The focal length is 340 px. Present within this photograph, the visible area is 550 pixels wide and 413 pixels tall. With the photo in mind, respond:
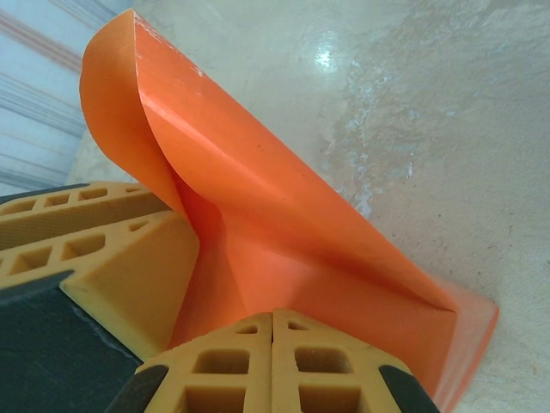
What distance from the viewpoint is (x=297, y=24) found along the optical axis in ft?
1.134

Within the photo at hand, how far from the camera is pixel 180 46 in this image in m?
0.471

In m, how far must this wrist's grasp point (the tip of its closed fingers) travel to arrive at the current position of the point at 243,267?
0.022

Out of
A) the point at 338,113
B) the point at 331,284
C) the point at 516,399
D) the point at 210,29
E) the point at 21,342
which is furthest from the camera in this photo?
the point at 210,29

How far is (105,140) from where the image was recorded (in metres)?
0.099

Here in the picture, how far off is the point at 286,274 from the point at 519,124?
0.649 feet

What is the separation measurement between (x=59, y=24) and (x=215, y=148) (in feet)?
2.192

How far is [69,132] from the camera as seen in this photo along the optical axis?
60.8 centimetres

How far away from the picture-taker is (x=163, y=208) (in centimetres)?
12.5

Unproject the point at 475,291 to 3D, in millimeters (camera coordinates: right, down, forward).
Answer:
(121, 52, 200)

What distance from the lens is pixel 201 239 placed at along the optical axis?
10.9 centimetres

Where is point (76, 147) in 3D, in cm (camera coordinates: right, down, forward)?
(-36.4, -10.5, 62.1)

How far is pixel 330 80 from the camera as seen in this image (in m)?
0.304

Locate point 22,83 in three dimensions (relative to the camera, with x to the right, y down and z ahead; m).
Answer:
(-0.407, -0.197, 0.546)

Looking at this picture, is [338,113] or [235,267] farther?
[338,113]

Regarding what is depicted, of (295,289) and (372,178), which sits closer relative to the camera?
(295,289)

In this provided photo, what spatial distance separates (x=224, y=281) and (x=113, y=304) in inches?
1.57

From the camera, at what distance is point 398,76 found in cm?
26.5

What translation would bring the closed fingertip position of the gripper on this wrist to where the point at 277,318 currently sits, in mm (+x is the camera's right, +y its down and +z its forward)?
(0, -5, -9)

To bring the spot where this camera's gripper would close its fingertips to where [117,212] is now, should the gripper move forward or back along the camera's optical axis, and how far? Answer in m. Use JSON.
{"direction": "forward", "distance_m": 0.026}

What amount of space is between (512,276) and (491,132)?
0.300 ft

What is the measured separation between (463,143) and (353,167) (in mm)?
78

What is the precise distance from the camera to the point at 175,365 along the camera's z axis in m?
0.064

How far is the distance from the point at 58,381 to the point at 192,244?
0.155 ft

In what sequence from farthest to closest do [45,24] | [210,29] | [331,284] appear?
[45,24], [210,29], [331,284]

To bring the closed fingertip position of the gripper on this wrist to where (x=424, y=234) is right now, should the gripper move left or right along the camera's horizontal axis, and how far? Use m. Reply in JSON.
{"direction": "right", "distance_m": 0.101}

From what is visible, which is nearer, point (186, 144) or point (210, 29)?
point (186, 144)
